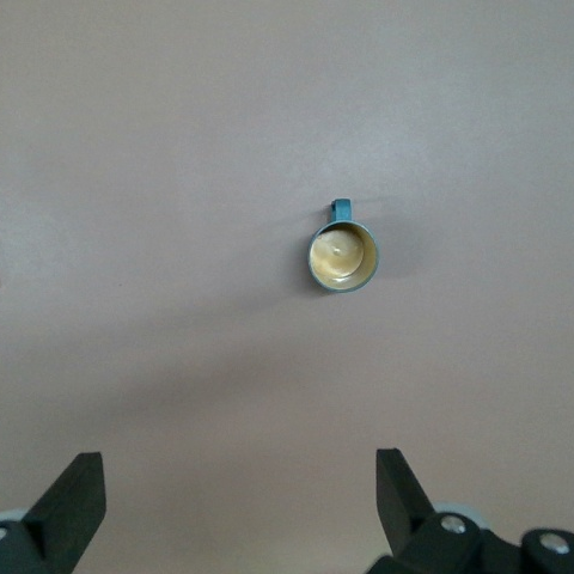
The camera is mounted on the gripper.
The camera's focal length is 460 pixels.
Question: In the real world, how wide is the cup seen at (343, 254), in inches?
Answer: 3.5

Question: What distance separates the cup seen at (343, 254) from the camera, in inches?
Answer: 24.4

